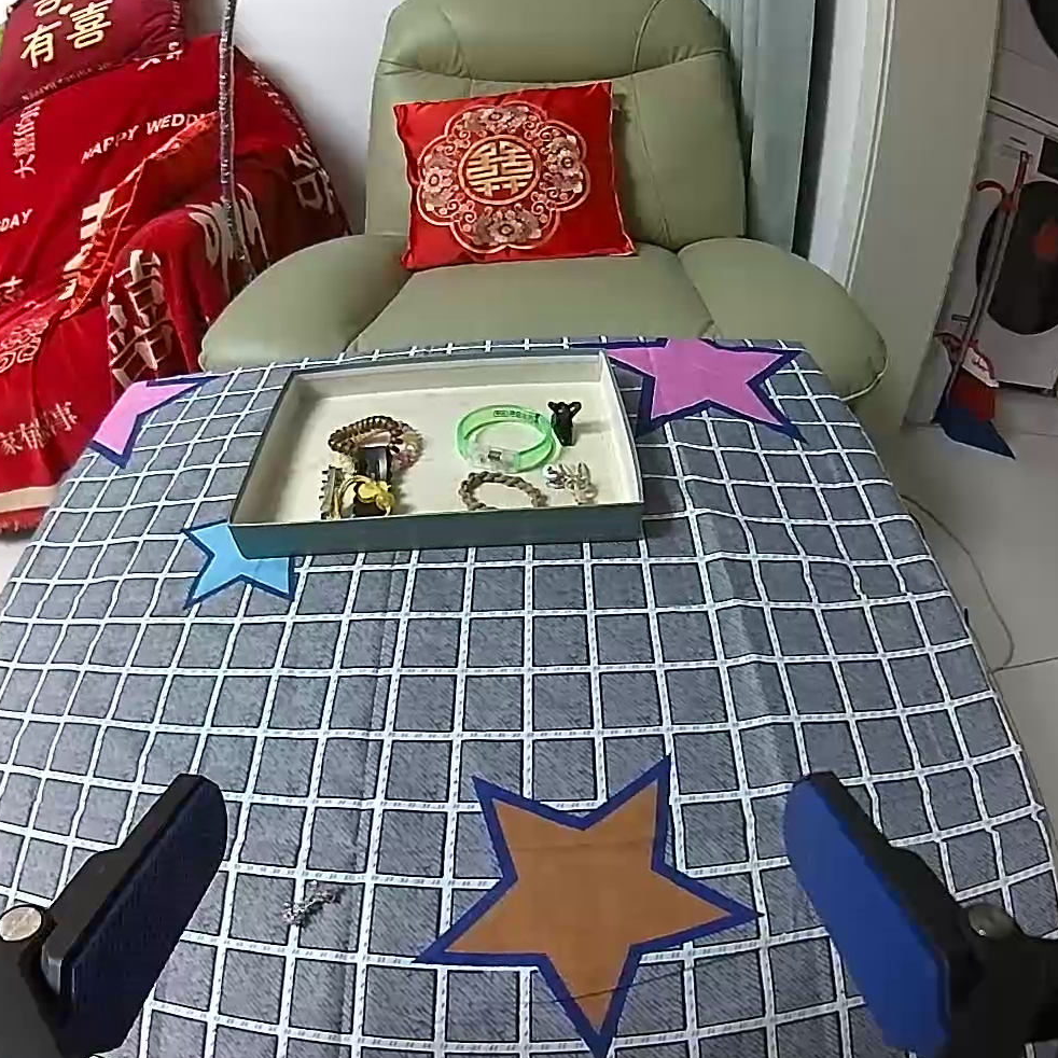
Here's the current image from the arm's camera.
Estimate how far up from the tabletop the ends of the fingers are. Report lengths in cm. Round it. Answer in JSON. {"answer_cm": 21}
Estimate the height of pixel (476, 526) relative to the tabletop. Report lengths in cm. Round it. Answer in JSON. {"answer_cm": 2}
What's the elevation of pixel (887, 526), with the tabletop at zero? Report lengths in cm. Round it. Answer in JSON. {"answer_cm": 0}
